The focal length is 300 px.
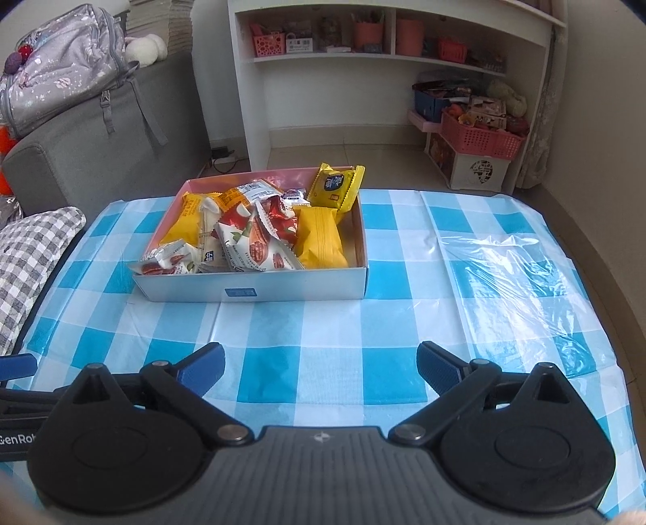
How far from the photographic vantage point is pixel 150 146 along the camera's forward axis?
2.232 feet

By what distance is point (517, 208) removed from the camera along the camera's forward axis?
1.353ft

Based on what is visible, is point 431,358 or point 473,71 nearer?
point 431,358

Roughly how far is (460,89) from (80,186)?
1.211 metres

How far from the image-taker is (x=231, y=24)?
22.22 inches

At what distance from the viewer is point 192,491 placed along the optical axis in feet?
0.123

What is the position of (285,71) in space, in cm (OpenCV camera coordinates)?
(-14.0, -81.8, 100.5)

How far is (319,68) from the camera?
1.006 metres

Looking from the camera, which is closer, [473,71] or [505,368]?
[505,368]

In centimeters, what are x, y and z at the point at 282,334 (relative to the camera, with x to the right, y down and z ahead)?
(-3.6, 5.7, 28.4)

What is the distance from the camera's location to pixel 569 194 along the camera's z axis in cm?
75.6

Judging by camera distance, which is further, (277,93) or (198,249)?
(277,93)

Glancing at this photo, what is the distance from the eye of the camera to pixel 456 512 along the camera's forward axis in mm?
33

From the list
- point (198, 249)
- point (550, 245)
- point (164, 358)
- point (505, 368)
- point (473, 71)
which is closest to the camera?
point (505, 368)

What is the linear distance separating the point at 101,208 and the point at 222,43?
0.835 m

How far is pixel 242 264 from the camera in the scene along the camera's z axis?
27.3 centimetres

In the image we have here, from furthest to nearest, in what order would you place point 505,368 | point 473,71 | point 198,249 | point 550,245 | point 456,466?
point 473,71
point 550,245
point 198,249
point 505,368
point 456,466

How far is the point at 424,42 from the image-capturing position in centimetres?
82.0

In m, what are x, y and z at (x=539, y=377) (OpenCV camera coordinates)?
(0.066, 0.031, 0.069)

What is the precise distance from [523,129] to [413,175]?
0.481 m

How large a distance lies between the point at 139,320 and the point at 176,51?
3.146 feet

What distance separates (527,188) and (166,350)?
4.256 ft

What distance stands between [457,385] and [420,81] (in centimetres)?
133.4
